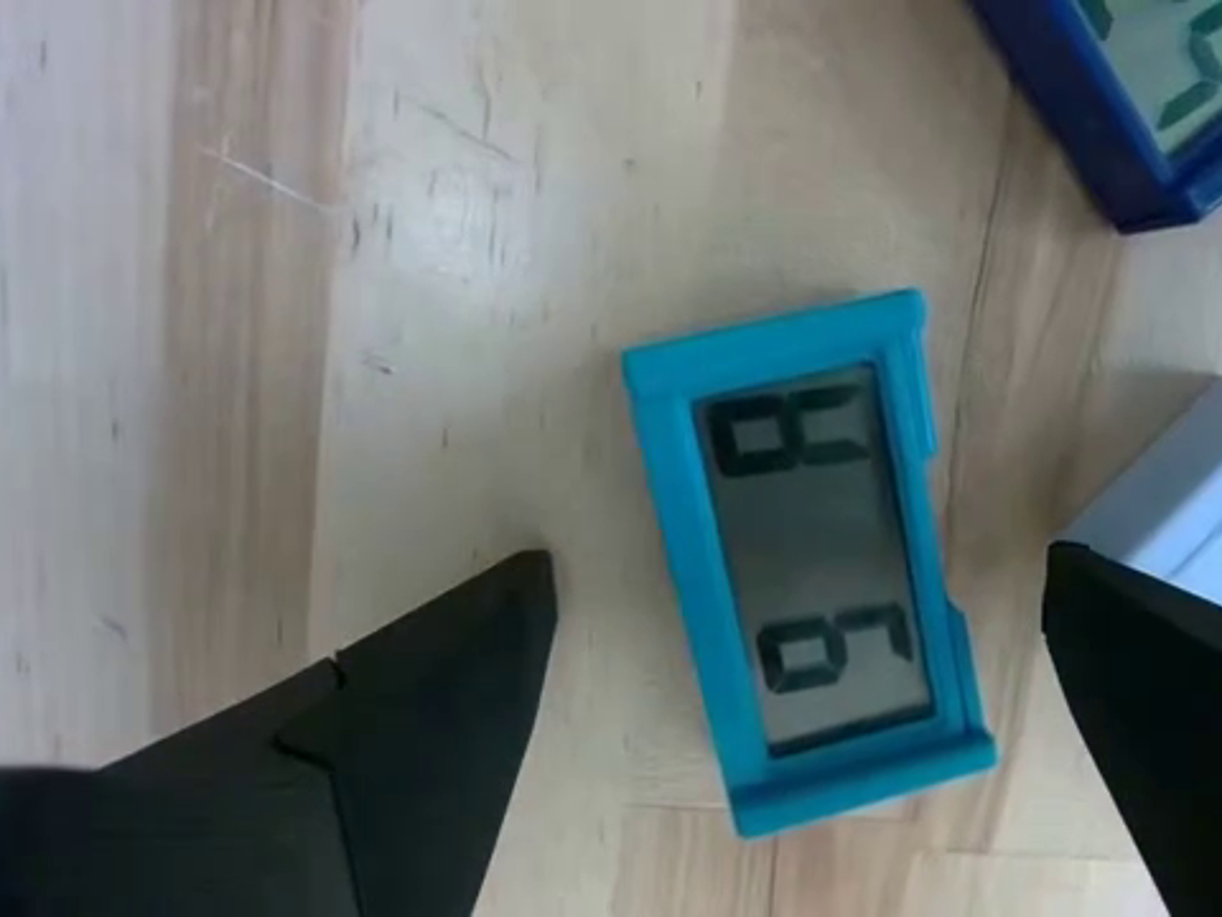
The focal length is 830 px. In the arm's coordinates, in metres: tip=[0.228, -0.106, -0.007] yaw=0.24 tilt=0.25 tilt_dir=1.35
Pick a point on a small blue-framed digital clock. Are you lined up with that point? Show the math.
Small blue-framed digital clock: pixel (780, 403)
Spot straight below the gripper: (819, 597)
Error right in the picture ≈ -0.007 m
Error up in the picture ≈ 0.025 m
Picture right, in the arm's axes = (cos(yaw), sin(yaw)) = (cos(0.24), sin(0.24)) = (0.971, 0.238)
Picture up, in the arm's axes = (-sin(yaw), cos(yaw)) = (-0.238, 0.971)
Move = error right * picture right + error up * picture up = -0.007 * (0.971, 0.238) + 0.025 * (-0.238, 0.971) = (-0.013, 0.023) m
New position = tip + move = (0.228, -0.106) + (-0.013, 0.023) = (0.215, -0.083) m
Length of the move = sqrt((-0.013)^2 + 0.023^2) = 0.026 m
Lined up (within 0.02 m)? 0.026 >= 0.02, so no
